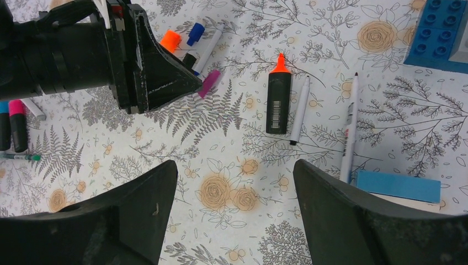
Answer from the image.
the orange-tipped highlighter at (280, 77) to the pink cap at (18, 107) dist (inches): 20
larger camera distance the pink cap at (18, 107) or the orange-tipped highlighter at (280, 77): pink cap
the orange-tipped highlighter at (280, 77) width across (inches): 1
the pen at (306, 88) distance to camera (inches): 11
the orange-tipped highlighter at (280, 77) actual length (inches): 4
